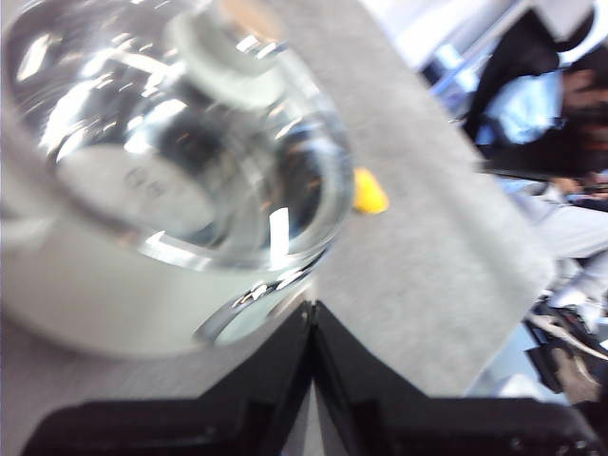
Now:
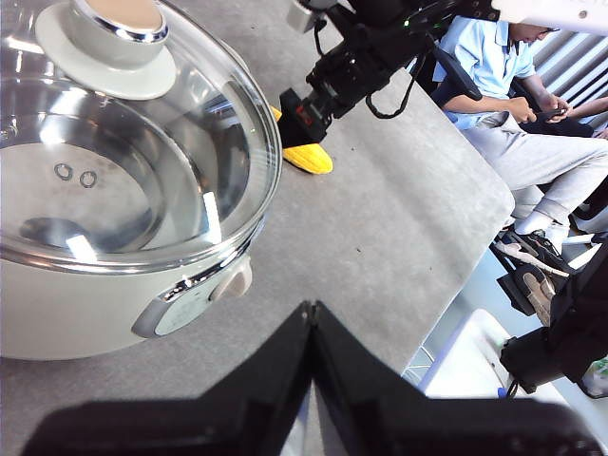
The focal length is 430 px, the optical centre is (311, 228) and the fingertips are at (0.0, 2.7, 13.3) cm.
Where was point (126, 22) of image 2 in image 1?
[258, 29]
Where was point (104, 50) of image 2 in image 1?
[228, 56]
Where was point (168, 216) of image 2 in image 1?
[231, 230]
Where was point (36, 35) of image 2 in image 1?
[169, 34]
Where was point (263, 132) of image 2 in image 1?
[340, 159]
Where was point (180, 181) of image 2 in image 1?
[245, 200]
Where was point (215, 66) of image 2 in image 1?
[308, 94]
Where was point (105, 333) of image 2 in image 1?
[165, 332]
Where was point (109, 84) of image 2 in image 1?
[224, 86]
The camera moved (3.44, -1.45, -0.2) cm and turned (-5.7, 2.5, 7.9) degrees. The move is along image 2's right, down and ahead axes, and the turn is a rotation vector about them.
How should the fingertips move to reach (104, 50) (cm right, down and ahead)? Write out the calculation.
In image 1: (228, 56)
Lens distortion: small
With the camera's turn undone = (228, 56) rotated by (5.7, -2.5, -7.9) degrees = (177, 17)
Parallax in x = 177 - 104 = 73 px
Pixels from centre = 177 - 311 = -134 px
Depth = (focal length · move right - pixels from centre · move ahead) / parallax = (430 · 3.44 - (-134) · (-0.2)) / 73 = (1479.2 - 26.8) / 73 = 1452.4 / 73 = 19.9 cm
Right of the camera = (x - centre x) · depth / focal length = (104 - 311) · 19.9 / 430 = -9.6 cm
Down from the camera = (y - centre y) · depth / focal length = (50 - 228) · 19.9 / 430 = -8.2 cm
Offset = (right, down, depth) - fingertips = (-9.6, -8.2, 19.9) - (0.0, 2.7, 13.3) = (-9.6, -10.9, 6.6) cm
Would closing now pinch that exact spot? no
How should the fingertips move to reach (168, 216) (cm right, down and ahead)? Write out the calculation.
In image 1: (231, 230)
Lens distortion: small
With the camera's turn undone = (231, 230) rotated by (5.7, -2.5, -7.9) degrees = (209, 200)
Parallax in x = 209 - 168 = 41 px
Pixels from centre = 209 - 311 = -102 px
Depth = (focal length · move right - pixels from centre · move ahead) / parallax = (430 · 3.44 - (-102) · (-0.2)) / 41 = (1479.2 - 20.4) / 41 = 1458.8 / 41 = 35.6 cm
Right of the camera = (x - centre x) · depth / focal length = (168 - 311) · 35.6 / 430 = -11.8 cm
Down from the camera = (y - centre y) · depth / focal length = (216 - 228) · 35.6 / 430 = -1.0 cm
Offset = (right, down, depth) - fingertips = (-11.8, -1.0, 35.6) - (0.0, 2.7, 13.3) = (-11.8, -3.7, 22.3) cm
Would closing now pinch that exact spot? no
